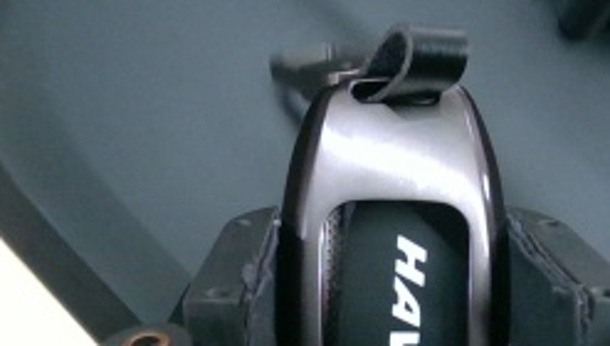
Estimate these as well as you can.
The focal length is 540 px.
i need the depth for the tray floor at column 129, row 82
[inches] 6.2 in.
Camera distance of the glossy black car key fob at column 391, row 320 (inches)? 3.3 in.
what is distance of point column 70, row 92 to the camera
[inches] 6.3 in.
the depth at point column 100, row 63 (inches)? 6.3 in.
Distance from camera to point column 253, row 203 minus distance to point column 465, row 270: what is it (inches)? 2.4 in.
Camera-wise, point column 230, row 337 or point column 539, row 107, which is closer? Point column 230, row 337.
how far away is point column 416, row 240 from the camera in this shot
[inches] 3.3 in.
